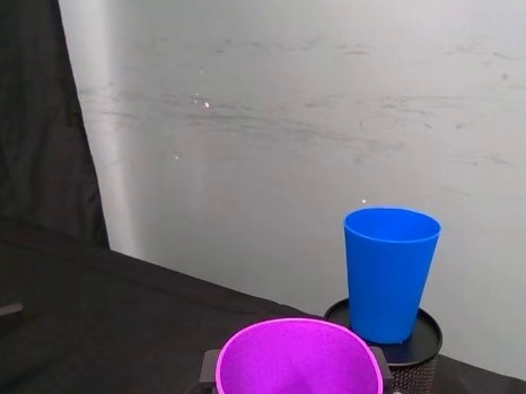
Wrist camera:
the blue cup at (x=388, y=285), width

A grasp on the blue cup at (x=388, y=285) requires a jaw opening of about 51 mm.

